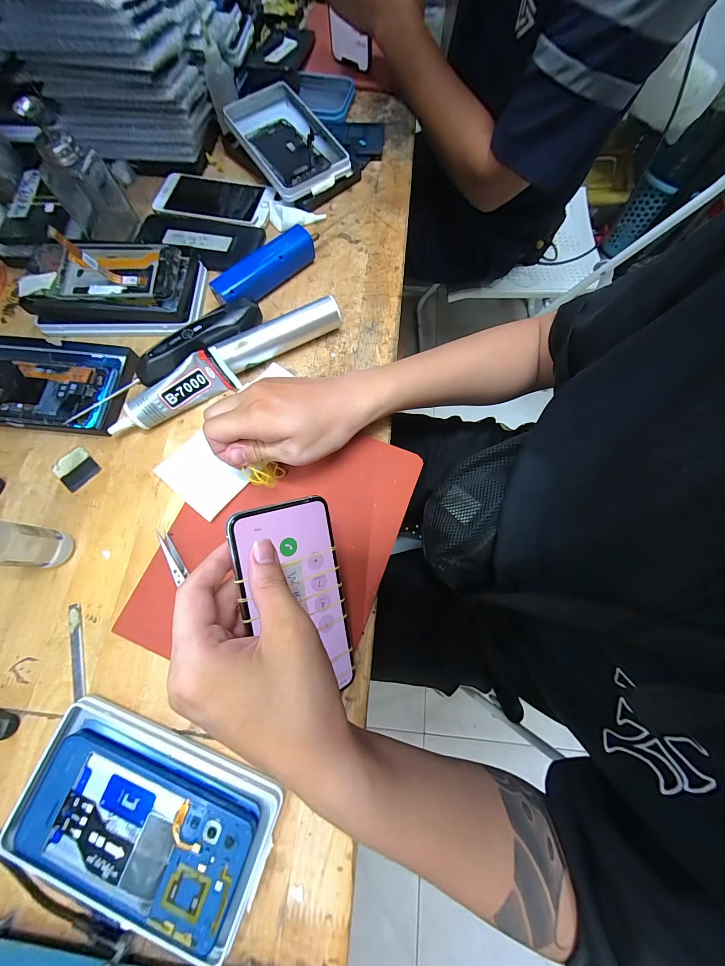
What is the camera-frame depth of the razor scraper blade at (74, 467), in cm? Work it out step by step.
Edge pixels: (60, 482), (91, 456)
Real size across the view ≈ 4.0 cm
Size in pixels = √((91 − 60)² + (482 − 456)²) = 40 px
Focal length ≈ 320 px
Distance = focal length × real size ÷ size in pixels = 320 × 4.0 ÷ 40 = 32.0 cm
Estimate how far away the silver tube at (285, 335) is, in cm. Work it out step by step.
Edge pixels: (216, 358), (337, 304)
Real size across the view ≈ 14.5 cm
Size in pixels = √((337 − 216)² + (358 − 304)²) = 133 px
Distance = focal length × real size ÷ size in pixels = 320 × 14.5 ÷ 133 = 34.9 cm
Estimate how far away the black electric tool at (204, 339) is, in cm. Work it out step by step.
Edge pixels: (136, 375), (258, 305)
Real size across the view ≈ 15.0 cm
Size in pixels = √((258 − 136)² + (375 − 305)²) = 141 px
Distance = focal length × real size ÷ size in pixels = 320 × 15.0 ÷ 141 = 34.0 cm
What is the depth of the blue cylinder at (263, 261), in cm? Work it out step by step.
Edge pixels: (217, 301), (312, 238)
Real size across the view ≈ 13.4 cm
Size in pixels = √((312 − 217)² + (301 − 238)²) = 114 px
Distance = focal length × real size ÷ size in pixels = 320 × 13.4 ÷ 114 = 37.6 cm
